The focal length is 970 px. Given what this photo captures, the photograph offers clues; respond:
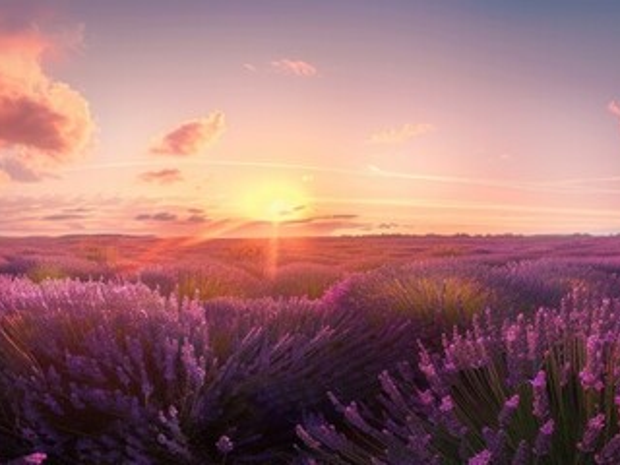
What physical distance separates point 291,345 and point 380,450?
131 cm

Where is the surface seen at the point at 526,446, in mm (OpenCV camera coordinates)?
(552, 547, 2481)

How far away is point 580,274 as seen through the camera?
10340 mm

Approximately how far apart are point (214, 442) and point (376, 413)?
2.53 feet

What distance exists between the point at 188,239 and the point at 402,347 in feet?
209

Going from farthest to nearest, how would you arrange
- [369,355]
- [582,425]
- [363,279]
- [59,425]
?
[363,279] → [369,355] → [59,425] → [582,425]

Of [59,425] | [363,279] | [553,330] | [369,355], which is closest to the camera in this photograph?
[553,330]

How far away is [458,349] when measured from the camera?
3025 mm

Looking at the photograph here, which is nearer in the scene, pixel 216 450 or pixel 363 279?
pixel 216 450

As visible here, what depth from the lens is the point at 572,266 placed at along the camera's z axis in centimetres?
1185

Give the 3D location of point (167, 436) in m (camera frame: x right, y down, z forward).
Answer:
(-0.55, 0.79, 3.75)

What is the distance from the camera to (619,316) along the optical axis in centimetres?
323

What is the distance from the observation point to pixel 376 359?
4.75 m

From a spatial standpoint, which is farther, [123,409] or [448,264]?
[448,264]

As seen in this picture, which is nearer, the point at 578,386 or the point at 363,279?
the point at 578,386

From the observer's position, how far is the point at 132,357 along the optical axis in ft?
12.9

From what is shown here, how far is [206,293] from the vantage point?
8880 millimetres

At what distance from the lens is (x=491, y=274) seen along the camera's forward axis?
832 centimetres

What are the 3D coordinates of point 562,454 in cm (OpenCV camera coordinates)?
(66, 58, 255)

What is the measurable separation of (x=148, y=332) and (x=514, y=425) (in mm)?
1871

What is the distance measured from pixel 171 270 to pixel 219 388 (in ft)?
22.2

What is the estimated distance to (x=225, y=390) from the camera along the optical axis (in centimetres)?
403

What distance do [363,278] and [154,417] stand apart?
4.45m
